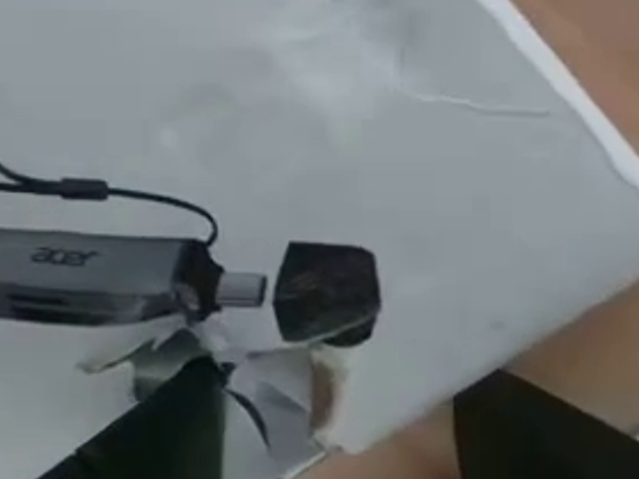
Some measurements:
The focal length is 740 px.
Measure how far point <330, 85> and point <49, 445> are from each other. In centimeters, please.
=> 7.1
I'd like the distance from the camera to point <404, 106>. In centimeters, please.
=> 8.5
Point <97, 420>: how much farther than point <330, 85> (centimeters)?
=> 2.3
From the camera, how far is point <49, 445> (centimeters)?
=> 11.3
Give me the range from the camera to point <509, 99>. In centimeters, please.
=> 8.0
